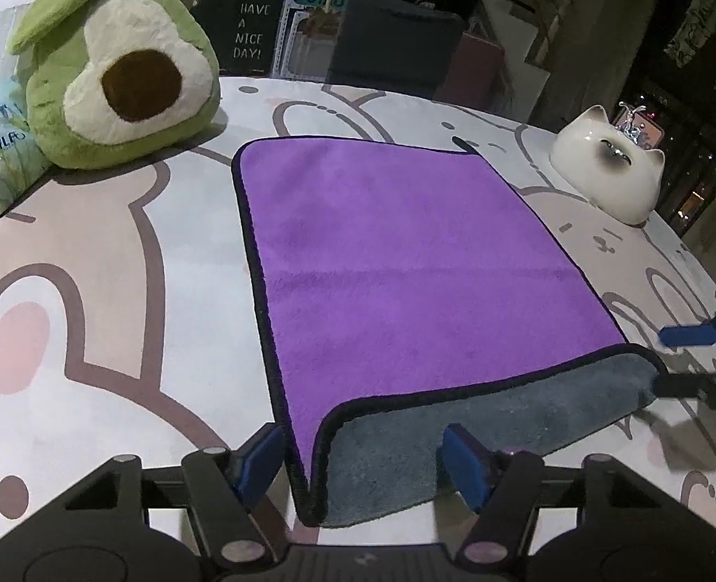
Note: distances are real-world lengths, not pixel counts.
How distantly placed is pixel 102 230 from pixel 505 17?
2.243 metres

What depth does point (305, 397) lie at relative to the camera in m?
0.188

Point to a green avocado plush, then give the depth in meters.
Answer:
[118,72], 0.237 meters

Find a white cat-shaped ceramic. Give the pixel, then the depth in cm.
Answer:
[608, 172], 45.2 cm

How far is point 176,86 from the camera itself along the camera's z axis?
277 mm

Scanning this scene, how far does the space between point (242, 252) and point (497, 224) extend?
0.222 metres

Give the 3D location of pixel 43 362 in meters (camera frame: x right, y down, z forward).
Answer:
(-0.164, 0.031, 0.165)

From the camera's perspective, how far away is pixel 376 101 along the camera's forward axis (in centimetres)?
49.9

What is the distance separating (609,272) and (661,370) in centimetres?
14.4

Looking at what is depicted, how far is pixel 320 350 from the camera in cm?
20.8

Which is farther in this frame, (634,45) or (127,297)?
(634,45)

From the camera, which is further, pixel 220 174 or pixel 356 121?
pixel 356 121

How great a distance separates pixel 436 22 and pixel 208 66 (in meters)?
0.979

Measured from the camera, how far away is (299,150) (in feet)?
1.141

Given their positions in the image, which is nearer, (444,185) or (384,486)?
(384,486)

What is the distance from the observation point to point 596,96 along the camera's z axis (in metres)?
2.337

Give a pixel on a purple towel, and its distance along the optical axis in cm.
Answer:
(410, 265), 27.4 cm

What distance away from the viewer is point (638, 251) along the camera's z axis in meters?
0.433

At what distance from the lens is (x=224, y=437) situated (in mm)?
170

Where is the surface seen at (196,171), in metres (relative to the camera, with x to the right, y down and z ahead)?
(-0.128, -0.098, 0.302)
